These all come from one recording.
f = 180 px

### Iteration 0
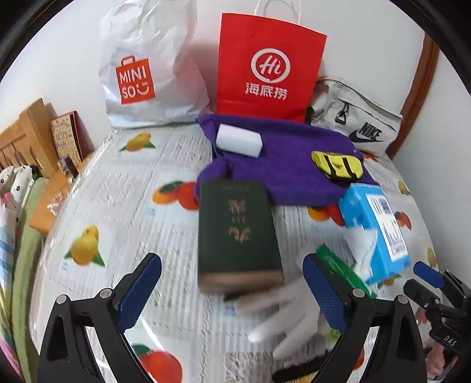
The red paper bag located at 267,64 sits 12 inches from the camera.
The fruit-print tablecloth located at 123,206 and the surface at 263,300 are 9 inches apart.
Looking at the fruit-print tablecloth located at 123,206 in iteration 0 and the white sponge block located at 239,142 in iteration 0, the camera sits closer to the fruit-print tablecloth.

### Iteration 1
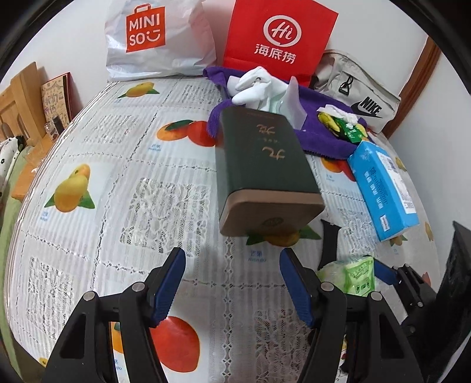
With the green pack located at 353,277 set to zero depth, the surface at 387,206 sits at 2 inches.
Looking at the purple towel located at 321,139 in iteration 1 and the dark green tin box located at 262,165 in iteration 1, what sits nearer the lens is the dark green tin box.
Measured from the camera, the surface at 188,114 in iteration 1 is 10 inches away.

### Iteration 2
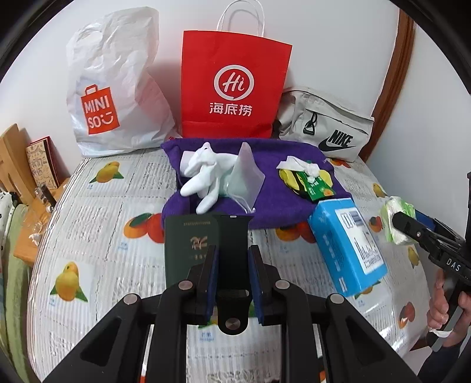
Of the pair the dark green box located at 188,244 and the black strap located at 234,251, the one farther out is the dark green box.
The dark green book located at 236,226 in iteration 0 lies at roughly 7 inches from the camera.

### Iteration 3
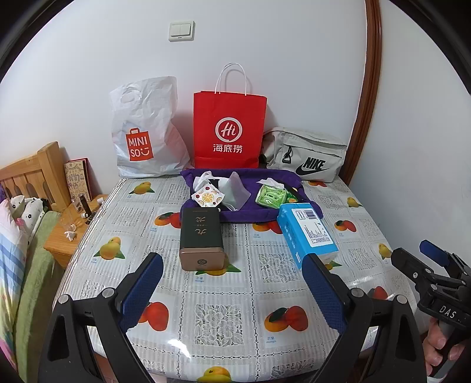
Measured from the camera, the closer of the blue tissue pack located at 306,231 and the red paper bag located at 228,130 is the blue tissue pack.
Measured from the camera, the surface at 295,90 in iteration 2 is 15 inches away.
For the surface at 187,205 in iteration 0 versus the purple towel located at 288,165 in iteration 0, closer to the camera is the surface at 187,205 in iteration 0.
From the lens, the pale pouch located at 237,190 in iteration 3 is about 20 inches away.
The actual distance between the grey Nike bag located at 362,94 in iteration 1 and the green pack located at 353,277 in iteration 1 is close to 19 inches.
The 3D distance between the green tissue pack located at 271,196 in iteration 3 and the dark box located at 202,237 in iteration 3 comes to 9 inches.
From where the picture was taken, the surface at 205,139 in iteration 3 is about 22 inches away.
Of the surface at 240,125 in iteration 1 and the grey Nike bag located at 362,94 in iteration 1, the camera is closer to the surface at 240,125 in iteration 1.
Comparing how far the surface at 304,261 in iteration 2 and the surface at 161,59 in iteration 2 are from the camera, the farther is the surface at 161,59 in iteration 2.
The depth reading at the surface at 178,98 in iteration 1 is 11 inches.
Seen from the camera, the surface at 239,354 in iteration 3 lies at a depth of 8 inches.
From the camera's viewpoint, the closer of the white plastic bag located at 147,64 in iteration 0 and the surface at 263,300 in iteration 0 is the surface at 263,300 in iteration 0.
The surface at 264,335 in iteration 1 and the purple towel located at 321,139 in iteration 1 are 10 inches apart.
